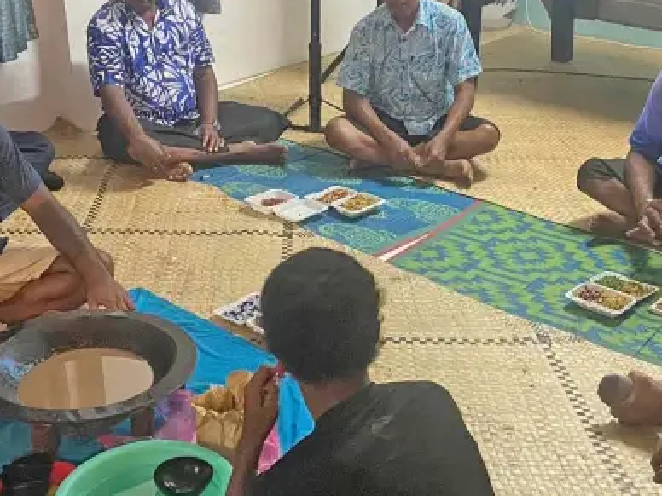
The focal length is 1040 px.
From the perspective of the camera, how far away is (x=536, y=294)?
3033 millimetres

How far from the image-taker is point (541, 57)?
5792 mm

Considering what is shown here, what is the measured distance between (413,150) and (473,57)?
453mm

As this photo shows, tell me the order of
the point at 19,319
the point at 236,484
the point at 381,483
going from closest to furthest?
the point at 381,483, the point at 236,484, the point at 19,319

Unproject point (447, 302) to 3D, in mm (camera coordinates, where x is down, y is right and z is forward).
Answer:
(157, 337, 2987)

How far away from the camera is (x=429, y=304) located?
2.98 m

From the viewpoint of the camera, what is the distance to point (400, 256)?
3.29 m

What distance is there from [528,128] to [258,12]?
5.04ft

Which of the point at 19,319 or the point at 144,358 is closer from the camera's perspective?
the point at 144,358

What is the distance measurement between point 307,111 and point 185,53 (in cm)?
80

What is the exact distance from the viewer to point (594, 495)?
7.07ft

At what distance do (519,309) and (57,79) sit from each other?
2.46m

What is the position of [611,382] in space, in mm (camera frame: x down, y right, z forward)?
(308, 641, 2348)

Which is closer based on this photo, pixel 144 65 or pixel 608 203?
pixel 608 203

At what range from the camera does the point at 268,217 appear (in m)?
3.61

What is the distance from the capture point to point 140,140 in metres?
3.94

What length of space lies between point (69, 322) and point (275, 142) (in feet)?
6.92

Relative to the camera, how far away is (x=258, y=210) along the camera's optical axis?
143 inches

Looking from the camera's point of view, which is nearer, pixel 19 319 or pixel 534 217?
pixel 19 319

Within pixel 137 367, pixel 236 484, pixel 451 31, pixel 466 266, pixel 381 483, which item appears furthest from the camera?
pixel 451 31

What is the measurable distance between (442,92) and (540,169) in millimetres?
491

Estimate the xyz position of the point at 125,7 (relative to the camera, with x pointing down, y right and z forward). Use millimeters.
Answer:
(-918, -782, 4036)

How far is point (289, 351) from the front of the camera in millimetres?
1423
